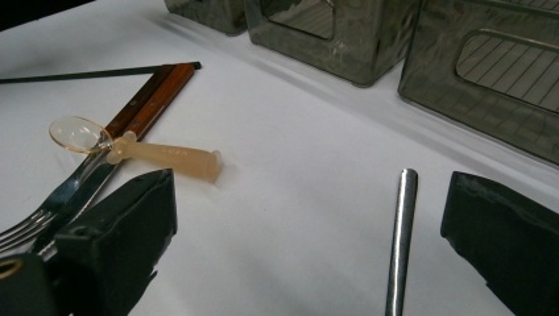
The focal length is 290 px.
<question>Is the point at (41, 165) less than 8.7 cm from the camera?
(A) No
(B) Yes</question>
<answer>A</answer>
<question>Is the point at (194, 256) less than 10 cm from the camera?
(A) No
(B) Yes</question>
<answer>A</answer>
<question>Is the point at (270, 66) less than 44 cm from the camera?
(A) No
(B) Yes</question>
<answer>B</answer>
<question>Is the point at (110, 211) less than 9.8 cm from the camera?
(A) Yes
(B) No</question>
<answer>A</answer>
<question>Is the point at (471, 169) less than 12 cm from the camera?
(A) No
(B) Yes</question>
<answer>A</answer>
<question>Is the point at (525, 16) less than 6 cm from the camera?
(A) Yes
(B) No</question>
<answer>B</answer>
